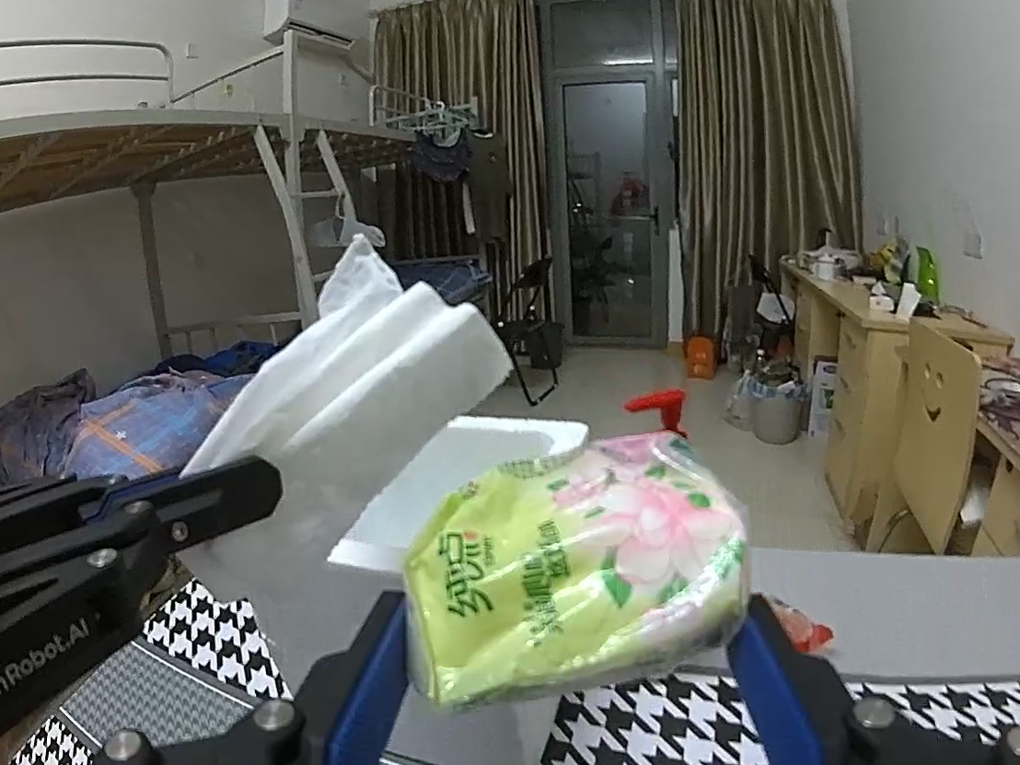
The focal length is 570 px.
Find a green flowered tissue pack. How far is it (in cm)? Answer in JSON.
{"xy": [594, 565], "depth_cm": 10.9}
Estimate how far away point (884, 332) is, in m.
1.510
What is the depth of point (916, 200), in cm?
216.3
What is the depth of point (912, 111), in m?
1.995
